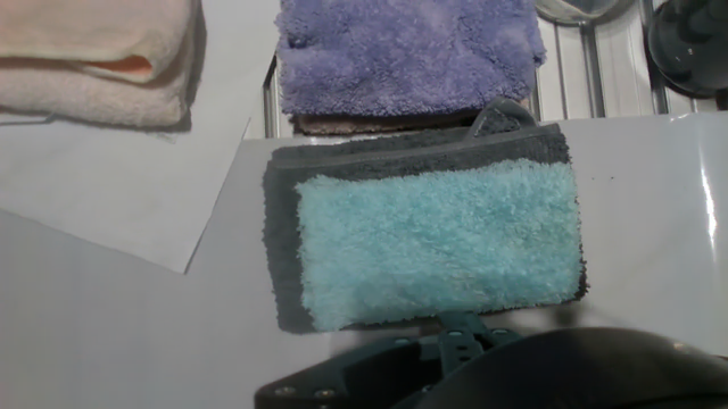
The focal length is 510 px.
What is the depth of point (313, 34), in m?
0.292
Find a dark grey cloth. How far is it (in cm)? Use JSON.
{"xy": [281, 227], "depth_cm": 29.3}
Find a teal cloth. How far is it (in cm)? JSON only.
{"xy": [438, 236], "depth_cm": 27.1}
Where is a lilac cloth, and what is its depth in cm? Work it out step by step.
Pixel: (404, 51)
Endpoints: (279, 58), (544, 58)
Apparent span = 544 - 279 = 265 px
True span: about 15.9 cm
Depth = focal length * true span / apparent span = 510 * 15.9 / 265 = 30.6 cm
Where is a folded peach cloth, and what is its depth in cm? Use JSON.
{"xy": [97, 57], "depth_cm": 30.3}
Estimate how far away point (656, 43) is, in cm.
35.5
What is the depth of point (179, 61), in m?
0.332
